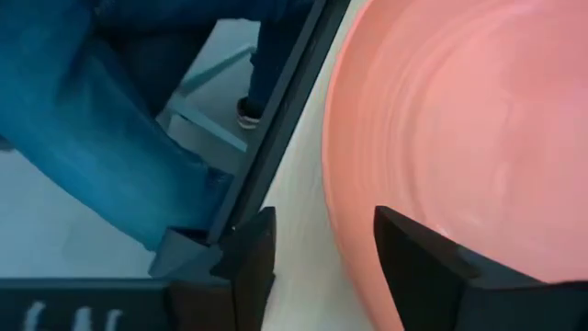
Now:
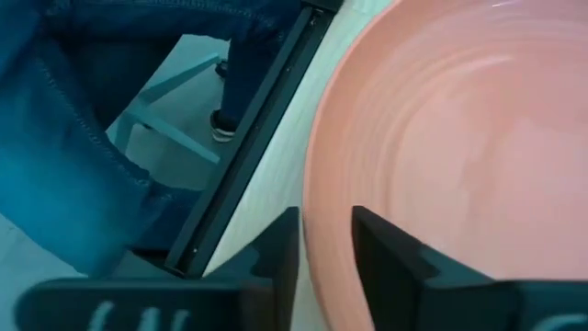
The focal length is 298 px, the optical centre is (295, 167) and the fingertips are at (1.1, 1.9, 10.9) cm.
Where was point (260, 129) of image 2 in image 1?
[287, 109]
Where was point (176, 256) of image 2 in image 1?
[217, 233]
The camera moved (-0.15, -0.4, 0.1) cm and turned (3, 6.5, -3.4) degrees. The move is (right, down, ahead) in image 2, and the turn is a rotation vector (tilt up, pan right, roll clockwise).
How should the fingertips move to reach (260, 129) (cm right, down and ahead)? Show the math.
Match in image 1: (287, 109)
Lens distortion: small
With the camera's turn undone = (287, 109) rotated by (-3, -6.5, 3.4) degrees = (256, 123)
Shift in y = 123 - 129 = -6 px, too small to triangulate
Depth ~ 17.0 cm
Right of the camera = (x - centre x) * depth / focal length = (260 - 295) * 17.0 / 298 = -2.0 cm
Down from the camera = (y - centre y) * depth / focal length = (129 - 167) * 17.0 / 298 = -2.2 cm
Offset = (right, down, depth) - fingertips = (-2.0, -2.2, 17.0) - (1.1, 1.9, 10.9) = (-3.1, -4.1, 6.1) cm
Would closing now pinch that exact spot? no
